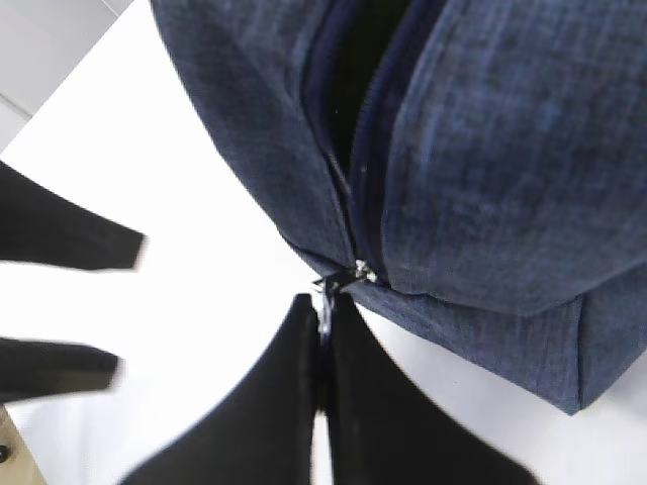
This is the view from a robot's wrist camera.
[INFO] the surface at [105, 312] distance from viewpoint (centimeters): 35.6
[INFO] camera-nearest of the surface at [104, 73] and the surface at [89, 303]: surface at [89, 303]
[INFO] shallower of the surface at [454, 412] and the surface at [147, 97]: surface at [454, 412]
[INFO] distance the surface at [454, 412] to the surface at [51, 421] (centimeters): 26.6
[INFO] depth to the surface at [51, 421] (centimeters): 32.8
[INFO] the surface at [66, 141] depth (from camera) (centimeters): 50.4
